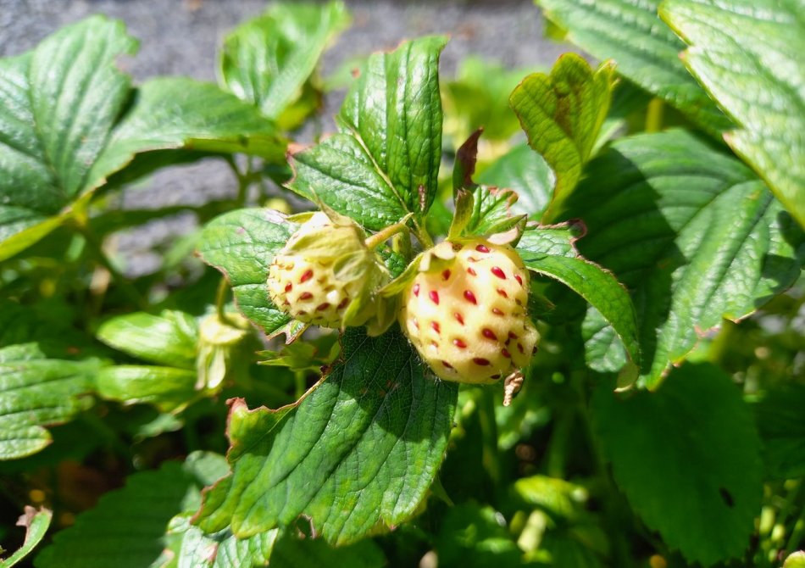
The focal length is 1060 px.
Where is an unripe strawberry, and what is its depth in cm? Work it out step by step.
Position in the image: (469, 312)
Edge pixels: (458, 242), (483, 381)
Size in pixels = √((483 - 458)² + (381 - 242)²) = 141 px
Real size ≈ 2.4 cm
Depth = focal length × real size / size in pixels = 1060 × 2.4 / 141 = 18.0 cm
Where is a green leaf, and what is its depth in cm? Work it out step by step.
Position in the image: (337, 448)
Edge pixels: (202, 529), (449, 384)
Size in pixels = √((449 - 202)² + (529 - 384)²) = 286 px
Real size ≈ 5.3 cm
Depth = focal length × real size / size in pixels = 1060 × 5.3 / 286 = 19.6 cm
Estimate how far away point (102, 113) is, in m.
0.260
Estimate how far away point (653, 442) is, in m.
0.245
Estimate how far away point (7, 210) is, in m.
0.248
